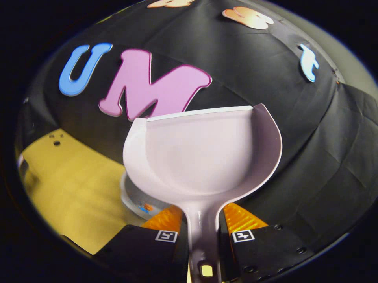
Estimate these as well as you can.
Can you tell how far the pan seen at (201, 157) is from the camera? about 15.8 cm
what is distance of the surface at (112, 165) to the camera about 36.4 cm
How far back from the lens is the surface at (217, 56)? about 28.0 cm
Between the surface at (147, 169) and the surface at (244, 76), which is nearer the lens? the surface at (147, 169)
Which is the more faraway one, the surface at (177, 144) or the surface at (295, 72)? the surface at (295, 72)
camera to the surface at (154, 83) distance pls about 32.7 cm
